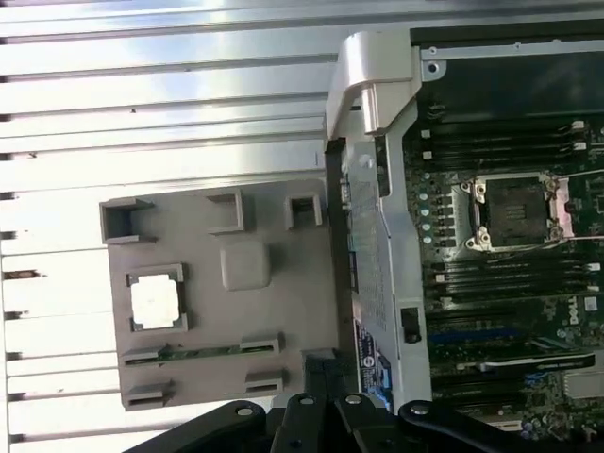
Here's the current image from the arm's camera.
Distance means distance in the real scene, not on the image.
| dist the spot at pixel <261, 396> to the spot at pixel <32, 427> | 228 millimeters |
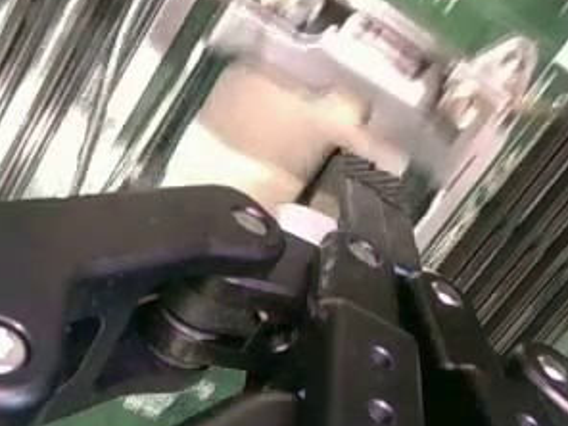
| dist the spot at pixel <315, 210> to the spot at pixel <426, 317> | 42 millimeters |
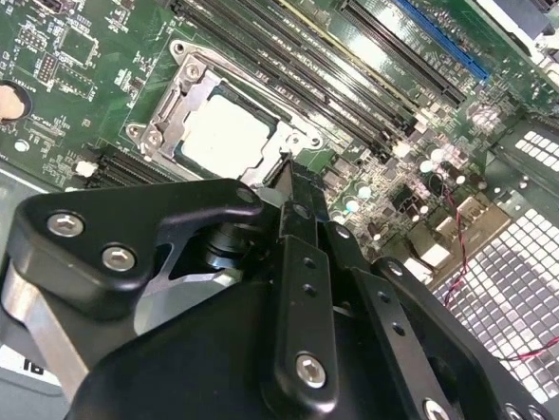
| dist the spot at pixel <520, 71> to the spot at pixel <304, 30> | 105 millimeters |
